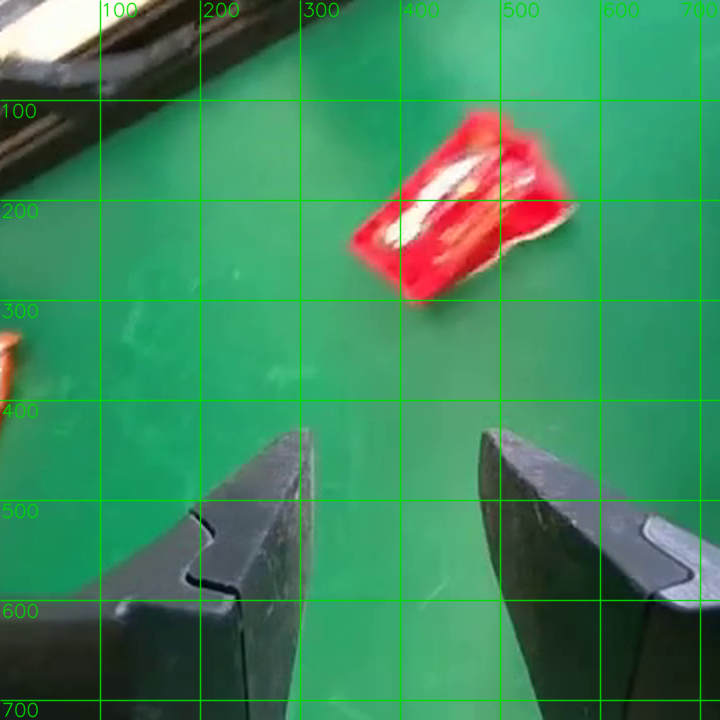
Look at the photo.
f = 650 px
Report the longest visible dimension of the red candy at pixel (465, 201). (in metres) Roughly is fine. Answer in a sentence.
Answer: The estimate for the length of the red candy at pixel (465, 201) is 0.08 metres.
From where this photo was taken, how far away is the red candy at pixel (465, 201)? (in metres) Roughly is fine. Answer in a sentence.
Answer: The red candy at pixel (465, 201) sits 0.26 metres from the camera.
